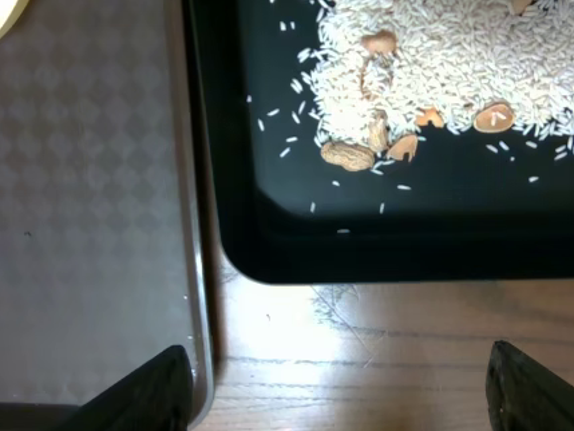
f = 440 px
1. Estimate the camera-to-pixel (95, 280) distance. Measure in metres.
I'd say 0.270 m.
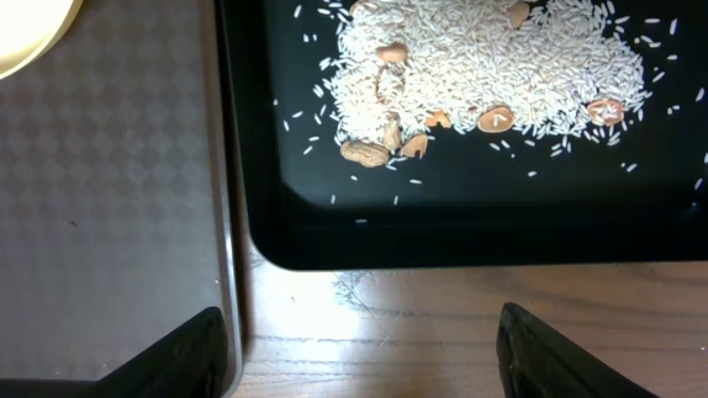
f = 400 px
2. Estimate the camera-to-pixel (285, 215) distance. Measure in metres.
I'd say 0.244 m.
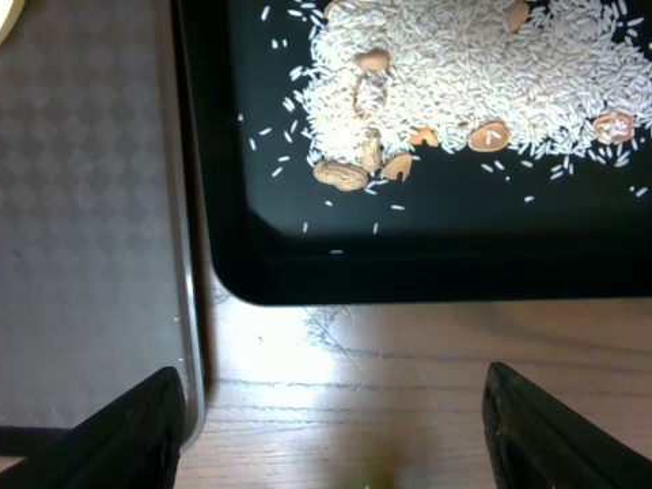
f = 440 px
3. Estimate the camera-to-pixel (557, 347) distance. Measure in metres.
I'd say 0.256 m.
